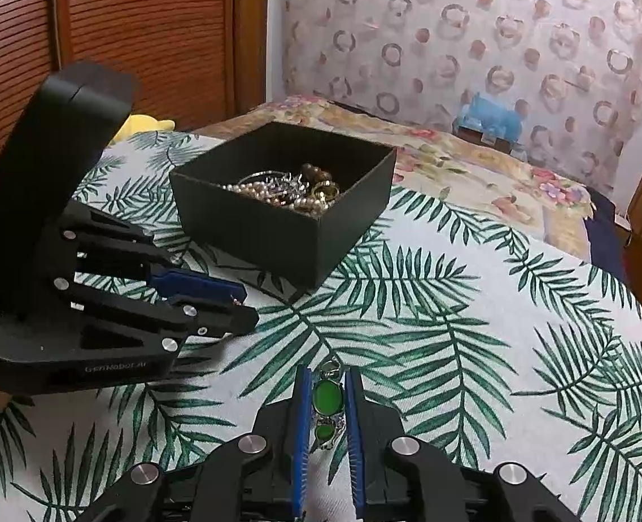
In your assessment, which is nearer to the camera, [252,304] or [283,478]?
[283,478]

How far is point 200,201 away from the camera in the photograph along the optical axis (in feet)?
0.757

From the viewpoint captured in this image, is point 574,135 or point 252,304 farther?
point 574,135

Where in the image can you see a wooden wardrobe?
(47,23)

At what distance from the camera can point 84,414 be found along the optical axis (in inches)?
5.83

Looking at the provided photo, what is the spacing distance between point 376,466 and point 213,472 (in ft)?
0.125

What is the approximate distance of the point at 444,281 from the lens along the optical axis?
0.777 feet

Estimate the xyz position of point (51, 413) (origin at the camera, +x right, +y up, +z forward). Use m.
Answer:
(-0.161, -0.085, 0.144)

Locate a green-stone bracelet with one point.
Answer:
(327, 398)

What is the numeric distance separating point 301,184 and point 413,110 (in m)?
1.943

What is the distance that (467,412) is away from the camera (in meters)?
0.161

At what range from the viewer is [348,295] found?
0.224m

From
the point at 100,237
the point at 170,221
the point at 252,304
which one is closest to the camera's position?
the point at 100,237

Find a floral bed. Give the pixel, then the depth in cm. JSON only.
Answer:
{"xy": [472, 158], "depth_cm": 116.0}

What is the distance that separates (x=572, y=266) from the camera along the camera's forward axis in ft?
0.841

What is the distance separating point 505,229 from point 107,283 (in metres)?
0.339

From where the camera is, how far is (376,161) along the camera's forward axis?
0.280m

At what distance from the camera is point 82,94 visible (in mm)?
66

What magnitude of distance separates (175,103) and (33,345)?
1260mm

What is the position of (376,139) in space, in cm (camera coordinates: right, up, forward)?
(20.4, 45.5, 123.0)
